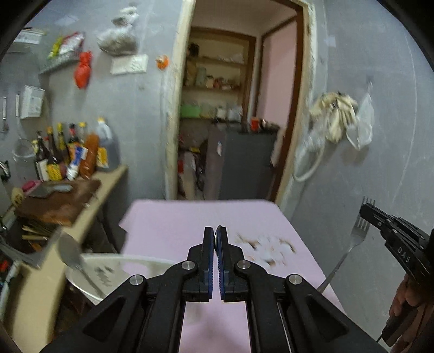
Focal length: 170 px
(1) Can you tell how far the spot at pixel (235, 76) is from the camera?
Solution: 1.780 m
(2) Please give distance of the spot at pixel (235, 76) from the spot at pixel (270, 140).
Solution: 1.190 m
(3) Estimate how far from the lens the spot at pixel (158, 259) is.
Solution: 0.339 m
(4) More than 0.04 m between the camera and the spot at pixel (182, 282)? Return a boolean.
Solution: true
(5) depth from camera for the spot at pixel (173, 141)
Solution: 0.768 m
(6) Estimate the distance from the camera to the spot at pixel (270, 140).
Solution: 1.247 m
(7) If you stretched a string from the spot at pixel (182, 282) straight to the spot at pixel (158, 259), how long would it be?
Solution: 0.314 m
